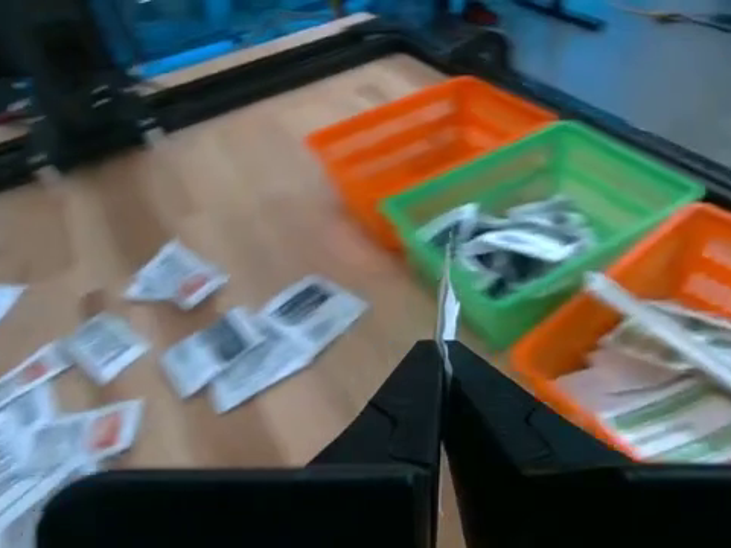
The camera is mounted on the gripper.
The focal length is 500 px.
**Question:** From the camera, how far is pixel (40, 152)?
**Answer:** 0.505 m

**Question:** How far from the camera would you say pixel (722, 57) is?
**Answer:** 2.410 m

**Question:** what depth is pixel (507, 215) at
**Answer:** 0.344 m

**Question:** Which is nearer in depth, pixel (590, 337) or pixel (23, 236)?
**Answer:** Pixel (590, 337)

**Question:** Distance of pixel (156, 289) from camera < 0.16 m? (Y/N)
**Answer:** N

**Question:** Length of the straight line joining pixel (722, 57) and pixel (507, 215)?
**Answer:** 2.912 m

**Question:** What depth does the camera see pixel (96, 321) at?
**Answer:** 0.351 m

